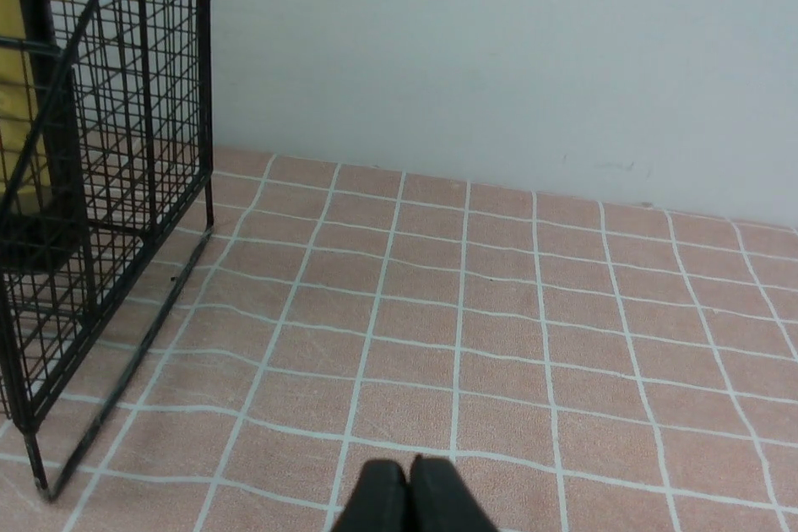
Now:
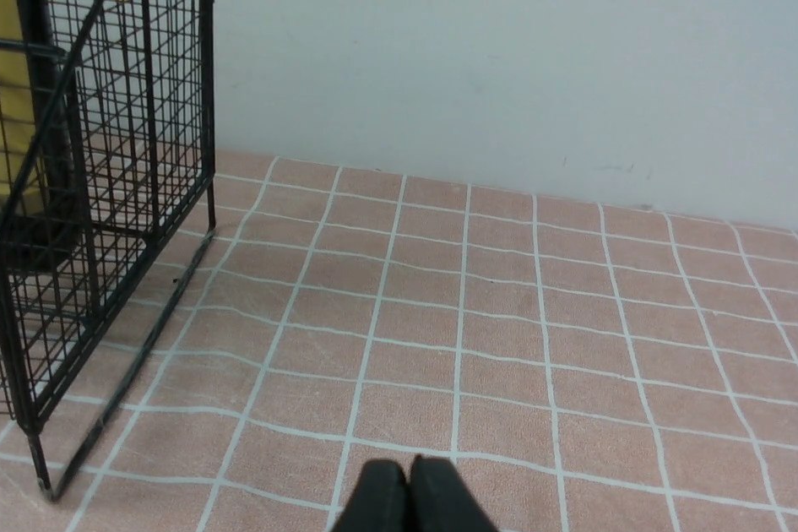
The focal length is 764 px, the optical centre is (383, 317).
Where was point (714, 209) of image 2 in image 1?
[715, 206]
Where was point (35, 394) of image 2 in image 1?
[31, 393]
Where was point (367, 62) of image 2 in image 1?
[366, 58]
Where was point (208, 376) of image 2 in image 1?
[205, 374]
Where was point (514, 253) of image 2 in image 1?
[514, 251]
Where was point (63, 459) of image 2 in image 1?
[60, 459]
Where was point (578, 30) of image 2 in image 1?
[578, 27]
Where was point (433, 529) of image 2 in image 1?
on the gripper
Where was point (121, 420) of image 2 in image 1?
[118, 419]
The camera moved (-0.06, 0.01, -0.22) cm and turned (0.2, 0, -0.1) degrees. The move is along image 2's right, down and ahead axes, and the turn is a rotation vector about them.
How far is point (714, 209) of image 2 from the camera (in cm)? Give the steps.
Match in image 1: (715, 206)
Lens distortion: small
Without the rotation = (715, 206) rotated by (-0.2, 0, 0.1) degrees = (715, 209)
Disparity in x = 715 − 714 = 1 px, too small to triangulate
Depth ≈ 59.5 cm
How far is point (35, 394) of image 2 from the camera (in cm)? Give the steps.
Match in image 1: (31, 393)
Lens distortion: small
Without the rotation = (31, 393) rotated by (-0.2, 0, 0.1) degrees = (31, 395)
Disparity in x = 31 − 35 = -4 px, too small to triangulate
Depth ≈ 29.3 cm
